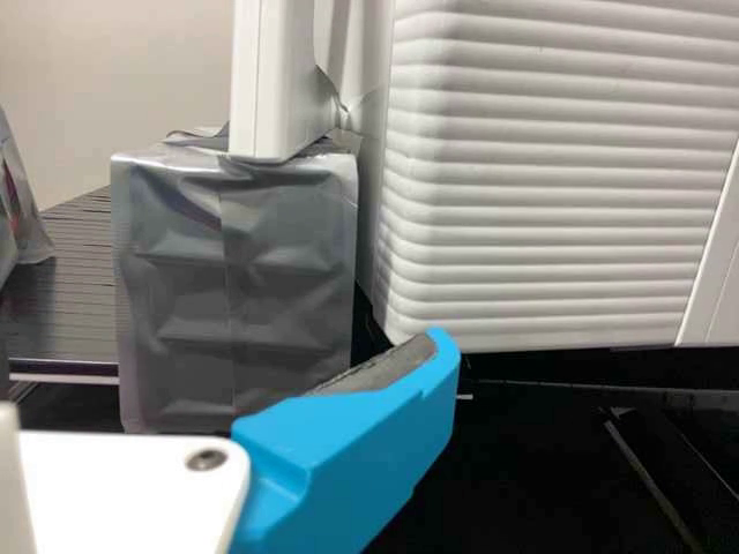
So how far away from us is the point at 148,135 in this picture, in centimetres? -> 89.6 cm or so.
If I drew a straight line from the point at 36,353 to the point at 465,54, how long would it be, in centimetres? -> I get 25.6 cm.
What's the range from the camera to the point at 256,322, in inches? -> Roughly 8.5 in from the viewpoint.
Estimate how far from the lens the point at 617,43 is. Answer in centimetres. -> Estimated at 17.3 cm.
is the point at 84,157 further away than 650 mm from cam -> yes
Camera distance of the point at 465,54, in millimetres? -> 167 mm, roughly.
